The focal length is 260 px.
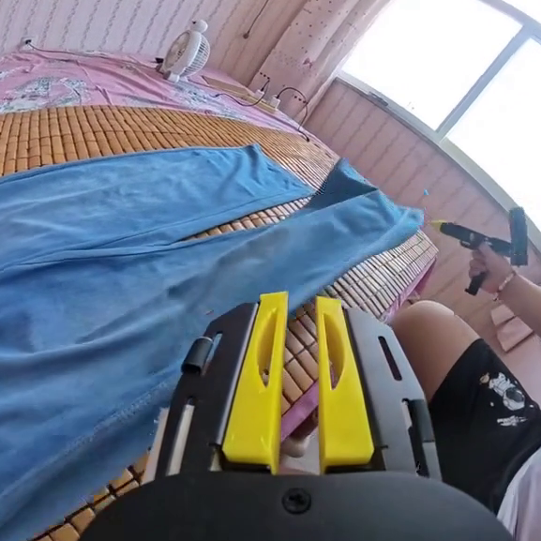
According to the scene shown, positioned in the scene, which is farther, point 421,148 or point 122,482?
point 421,148

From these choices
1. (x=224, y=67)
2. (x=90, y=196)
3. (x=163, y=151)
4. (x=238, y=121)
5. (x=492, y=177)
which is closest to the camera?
(x=90, y=196)

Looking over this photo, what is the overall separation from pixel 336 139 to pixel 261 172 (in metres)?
1.494

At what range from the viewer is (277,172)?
0.914m

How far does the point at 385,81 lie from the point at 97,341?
2.492m

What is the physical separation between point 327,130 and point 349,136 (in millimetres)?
192

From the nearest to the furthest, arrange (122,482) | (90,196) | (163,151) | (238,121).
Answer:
(122,482) < (90,196) < (163,151) < (238,121)

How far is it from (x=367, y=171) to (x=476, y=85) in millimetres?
1184

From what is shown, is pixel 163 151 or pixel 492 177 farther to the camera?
pixel 492 177

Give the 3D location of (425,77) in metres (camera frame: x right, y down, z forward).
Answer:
(1.171, -1.603, 1.574)

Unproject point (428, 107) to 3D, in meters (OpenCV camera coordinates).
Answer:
(1.192, -1.329, 1.627)

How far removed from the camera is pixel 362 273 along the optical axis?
71.8 centimetres

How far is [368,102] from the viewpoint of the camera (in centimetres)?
179.9

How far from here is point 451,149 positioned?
62.64 inches

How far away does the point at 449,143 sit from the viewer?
1.591 m

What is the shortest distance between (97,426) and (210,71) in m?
2.255

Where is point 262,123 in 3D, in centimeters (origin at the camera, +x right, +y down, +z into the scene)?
(-5.6, -76.4, 126.9)

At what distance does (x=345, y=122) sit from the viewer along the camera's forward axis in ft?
6.343

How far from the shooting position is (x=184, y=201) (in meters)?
0.553

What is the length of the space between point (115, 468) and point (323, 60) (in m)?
2.457

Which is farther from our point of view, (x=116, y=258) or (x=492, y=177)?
(x=492, y=177)

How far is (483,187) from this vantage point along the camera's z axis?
151.0cm

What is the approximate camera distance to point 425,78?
62.06 inches
